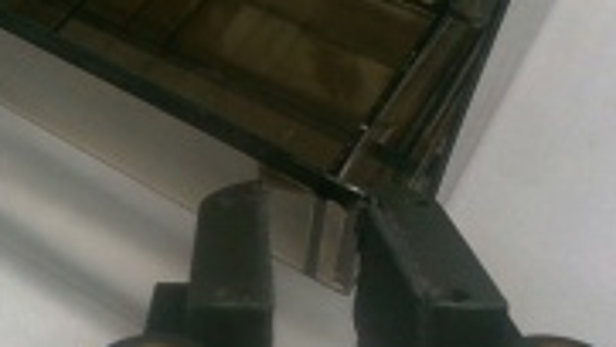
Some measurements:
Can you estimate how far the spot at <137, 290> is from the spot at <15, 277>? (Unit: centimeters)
2.8 cm

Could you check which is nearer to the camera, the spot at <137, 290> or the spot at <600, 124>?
the spot at <137, 290>

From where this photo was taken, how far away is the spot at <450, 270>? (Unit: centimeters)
7.8 cm

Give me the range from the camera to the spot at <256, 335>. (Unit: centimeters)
7.3 cm

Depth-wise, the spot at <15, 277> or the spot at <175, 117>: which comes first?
the spot at <175, 117>

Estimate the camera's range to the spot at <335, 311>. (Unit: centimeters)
16.0 cm

